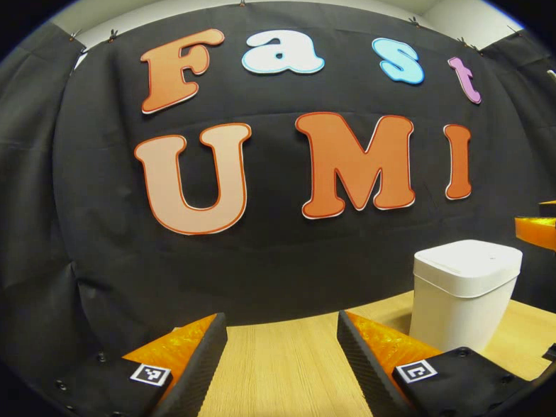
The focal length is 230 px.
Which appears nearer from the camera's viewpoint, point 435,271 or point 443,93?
point 435,271

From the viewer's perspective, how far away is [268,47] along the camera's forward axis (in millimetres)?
503

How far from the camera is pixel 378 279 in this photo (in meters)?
0.615

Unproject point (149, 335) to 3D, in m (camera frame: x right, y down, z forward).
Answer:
(-0.428, 0.471, 0.549)

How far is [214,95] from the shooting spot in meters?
0.516

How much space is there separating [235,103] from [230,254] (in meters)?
0.444

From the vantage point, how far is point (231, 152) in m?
0.530

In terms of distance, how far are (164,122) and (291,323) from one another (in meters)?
0.761

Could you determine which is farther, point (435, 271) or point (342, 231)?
point (342, 231)

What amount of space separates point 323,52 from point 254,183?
0.500m

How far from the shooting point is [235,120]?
1.720 feet

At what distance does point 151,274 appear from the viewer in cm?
54.8

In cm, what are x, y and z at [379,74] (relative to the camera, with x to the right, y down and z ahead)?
(30.6, -47.0, 53.0)

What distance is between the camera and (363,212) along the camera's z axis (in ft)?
1.878

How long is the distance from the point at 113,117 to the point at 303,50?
60.5 cm

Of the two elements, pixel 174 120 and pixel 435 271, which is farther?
pixel 174 120

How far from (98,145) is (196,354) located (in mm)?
688

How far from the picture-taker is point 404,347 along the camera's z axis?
81 millimetres

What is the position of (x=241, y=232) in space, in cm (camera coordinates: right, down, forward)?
(-9.1, 6.9, 55.7)

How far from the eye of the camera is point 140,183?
20.82 inches

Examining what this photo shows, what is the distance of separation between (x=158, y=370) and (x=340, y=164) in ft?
1.856
